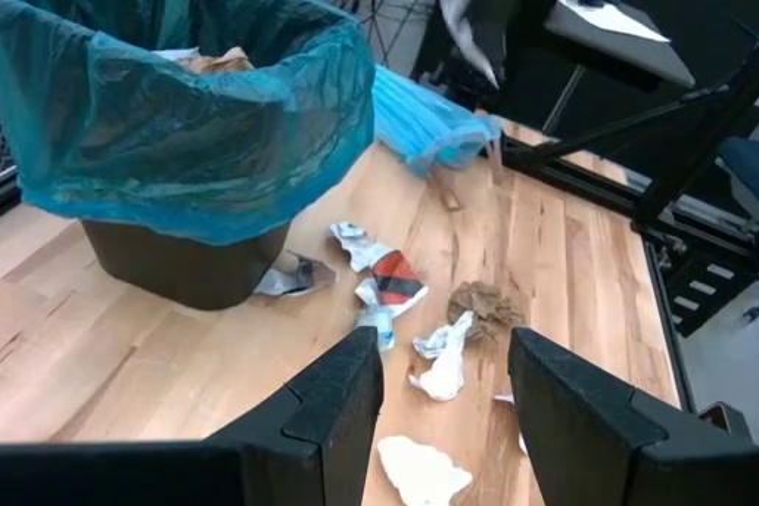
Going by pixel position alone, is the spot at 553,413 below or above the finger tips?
below
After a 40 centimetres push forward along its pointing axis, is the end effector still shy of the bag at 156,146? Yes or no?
no
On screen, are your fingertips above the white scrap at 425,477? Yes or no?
yes
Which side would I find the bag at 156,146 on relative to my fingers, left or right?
left
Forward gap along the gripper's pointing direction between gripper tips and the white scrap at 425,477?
about 20.4 centimetres
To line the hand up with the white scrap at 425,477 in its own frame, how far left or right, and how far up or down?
0.6 centimetres right; 22.8 centimetres down
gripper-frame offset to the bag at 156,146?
15.6 centimetres left; 2.9 centimetres up; 18.9 centimetres forward
